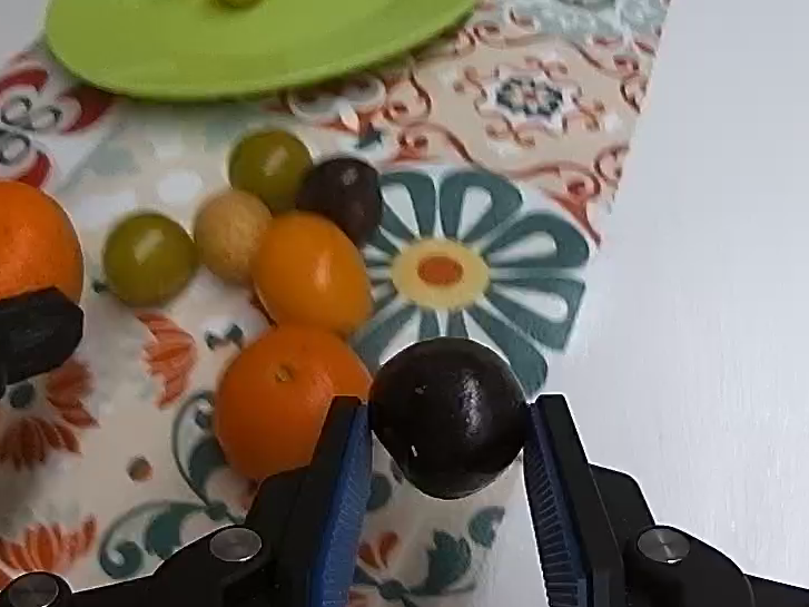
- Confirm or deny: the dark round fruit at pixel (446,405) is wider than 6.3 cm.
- Nope.
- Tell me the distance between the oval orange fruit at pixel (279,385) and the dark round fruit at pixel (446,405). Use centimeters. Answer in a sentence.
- The dark round fruit at pixel (446,405) lies at a distance from the oval orange fruit at pixel (279,385) of about 5.1 cm.
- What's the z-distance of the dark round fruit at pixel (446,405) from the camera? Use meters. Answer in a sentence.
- The distance from the camera to the dark round fruit at pixel (446,405) is 0.110 m.
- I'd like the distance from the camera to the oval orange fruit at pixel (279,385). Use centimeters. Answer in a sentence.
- Seen from the camera, the oval orange fruit at pixel (279,385) lies at a depth of 14.5 cm.
